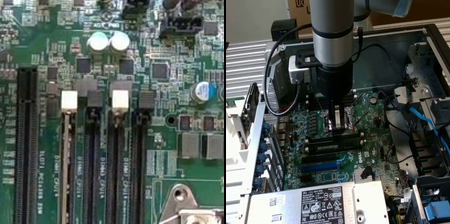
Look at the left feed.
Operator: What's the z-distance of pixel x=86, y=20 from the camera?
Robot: 19.8cm
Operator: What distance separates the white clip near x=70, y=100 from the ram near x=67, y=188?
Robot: 4.0cm
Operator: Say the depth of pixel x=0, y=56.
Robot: 19.1cm
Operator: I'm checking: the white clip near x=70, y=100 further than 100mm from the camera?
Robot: yep
